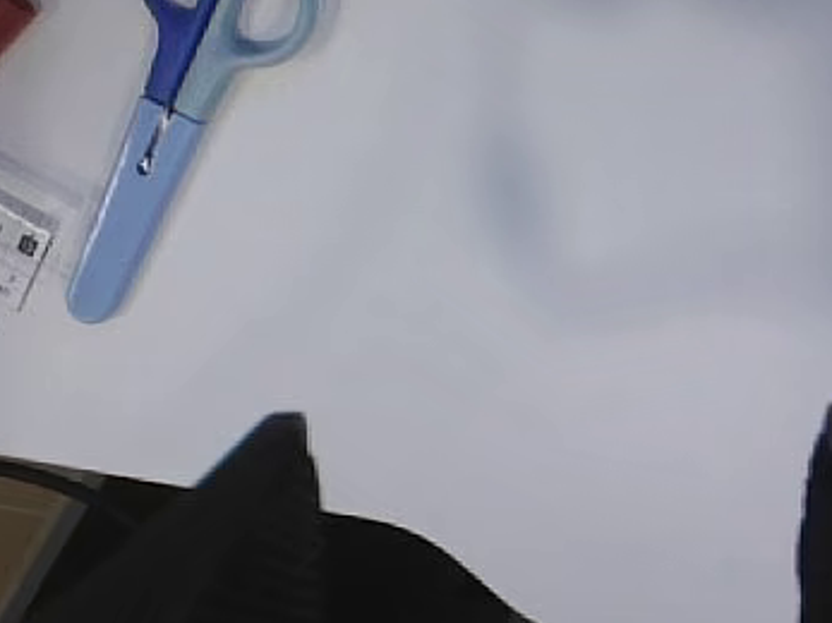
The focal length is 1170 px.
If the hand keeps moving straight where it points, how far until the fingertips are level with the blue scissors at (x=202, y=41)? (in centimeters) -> 20.9 centimeters.
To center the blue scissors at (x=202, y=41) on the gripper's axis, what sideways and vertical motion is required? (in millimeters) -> Left 91 millimeters / down 21 millimeters.
